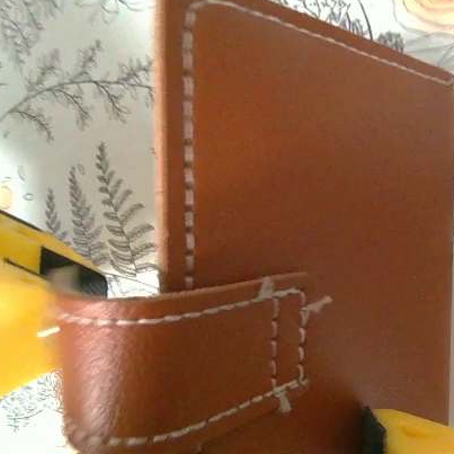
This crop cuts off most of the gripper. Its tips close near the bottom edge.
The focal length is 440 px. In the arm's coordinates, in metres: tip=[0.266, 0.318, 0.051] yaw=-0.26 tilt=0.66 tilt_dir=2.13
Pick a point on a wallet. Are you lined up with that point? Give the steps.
Wallet: at (306, 135)
Spot straight below the gripper: (289, 432)
Error right in the image ≈ 0.012 m
Error up in the image ≈ 0.057 m
Image right, in the arm's axes = (cos(yaw), sin(yaw)) = (cos(-0.26), sin(-0.26)) = (0.966, -0.257)
Image up, in the arm's axes = (-sin(yaw), cos(yaw)) = (0.257, 0.966)
Move = error right · image right + error up · image up = 0.012 · (0.966, -0.257) + 0.057 · (0.257, 0.966) = (0.026, 0.052) m
Target = tip + move = (0.266, 0.318) + (0.026, 0.052) = (0.292, 0.370) m
Distance to move = √(0.026² + 0.052²) = 0.058 m
Lined up (within 0.02 m)? 0.058 ≥ 0.02, so no
